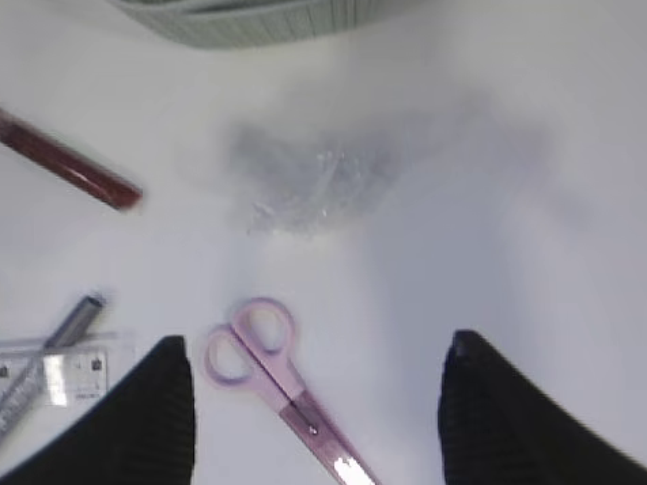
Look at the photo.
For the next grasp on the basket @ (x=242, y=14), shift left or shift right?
left
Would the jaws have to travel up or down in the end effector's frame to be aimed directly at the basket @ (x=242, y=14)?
up
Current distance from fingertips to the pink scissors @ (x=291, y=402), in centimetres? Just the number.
23.2
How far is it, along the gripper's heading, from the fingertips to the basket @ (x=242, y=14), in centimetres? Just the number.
20.4
